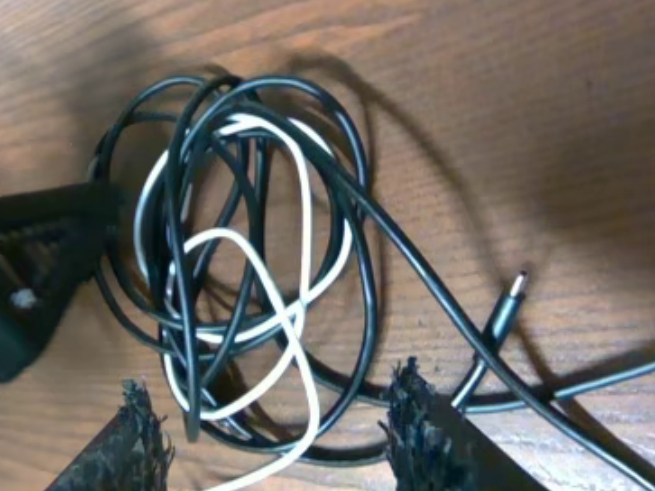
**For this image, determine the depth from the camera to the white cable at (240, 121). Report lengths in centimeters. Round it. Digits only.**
23

